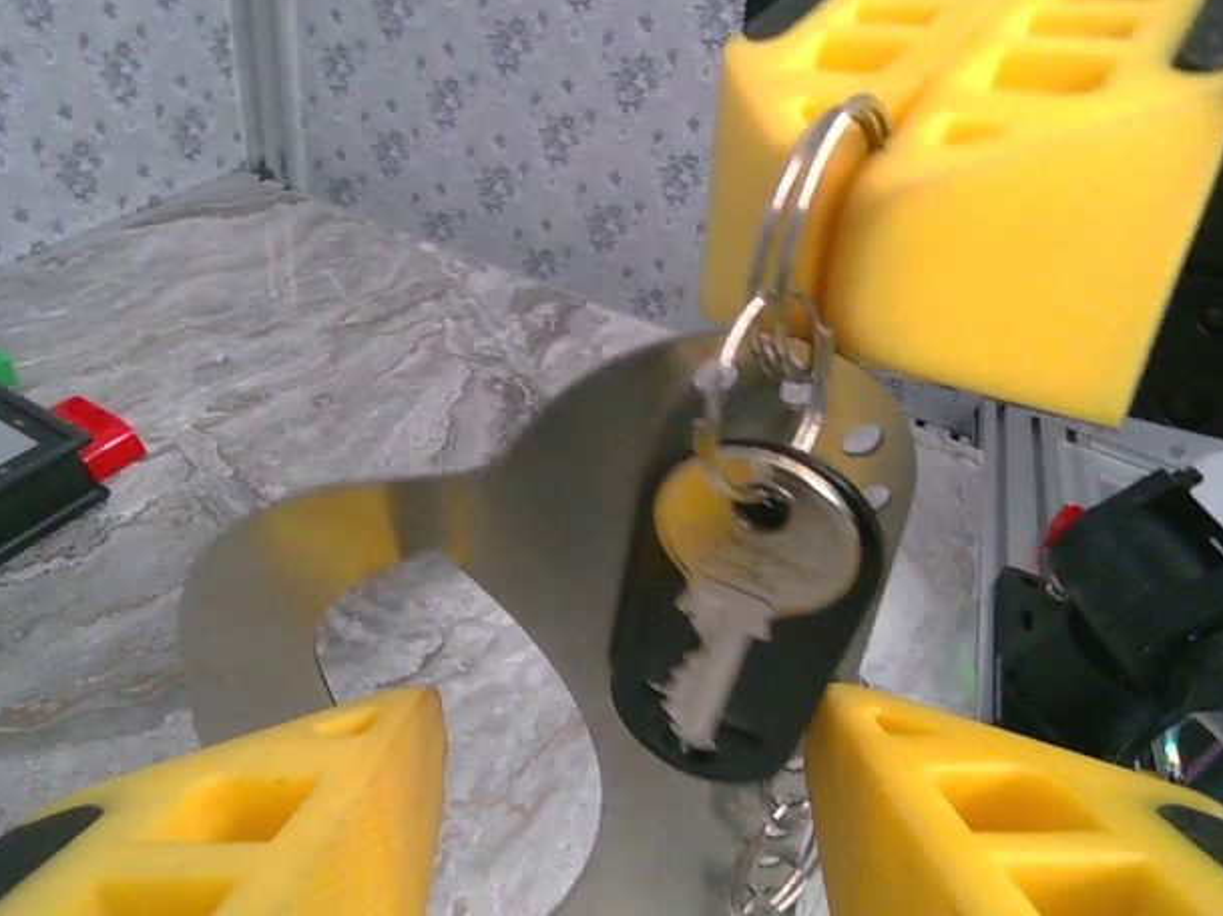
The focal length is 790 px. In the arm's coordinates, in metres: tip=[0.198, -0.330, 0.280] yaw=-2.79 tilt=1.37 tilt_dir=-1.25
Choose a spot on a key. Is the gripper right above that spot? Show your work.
Key: pixel (748, 591)
Going straight down, the gripper lands: below the picture
Error right in the picture ~ 0.011 m
Error up in the picture ~ 0.006 m
Picture right, in the arm's axes = (cos(yaw), sin(yaw)) = (cos(-2.79), sin(-2.79)) = (-0.939, -0.344)
Picture up, in the arm's axes = (-sin(yaw), cos(yaw)) = (0.344, -0.939)
Move = error right * picture right + error up * picture up = 0.011 * (-0.939, -0.344) + 0.006 * (0.344, -0.939) = (-0.008, -0.009) m
New position = tip + move = (0.198, -0.330) + (-0.008, -0.009) = (0.190, -0.339) m
Length of the move = sqrt((-0.008)**2 + (-0.009)**2) = 0.012 m
Lined up (within 0.02 m)? 0.012 < 0.02, so yes
